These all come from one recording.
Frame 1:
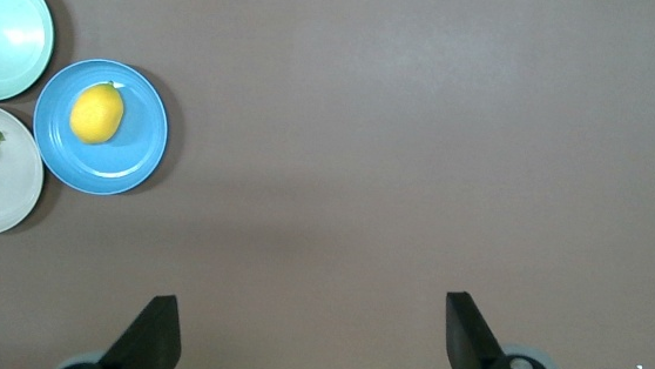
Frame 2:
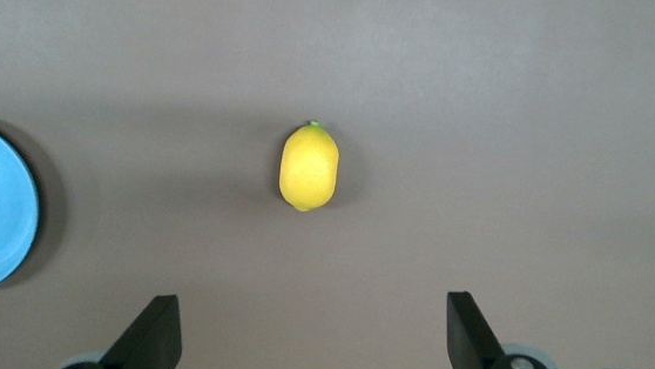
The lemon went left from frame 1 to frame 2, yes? No
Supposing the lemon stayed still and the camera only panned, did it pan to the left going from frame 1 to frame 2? Yes
